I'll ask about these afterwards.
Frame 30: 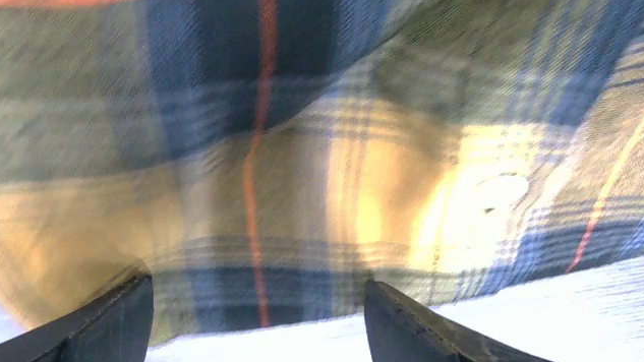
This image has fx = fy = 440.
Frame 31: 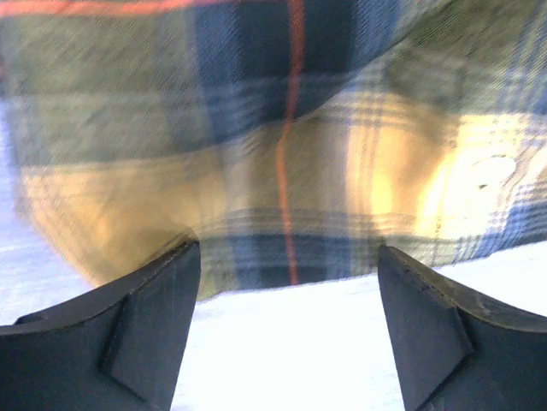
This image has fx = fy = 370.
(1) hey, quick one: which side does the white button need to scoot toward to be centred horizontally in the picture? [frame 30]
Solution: left
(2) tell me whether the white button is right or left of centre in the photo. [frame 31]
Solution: right
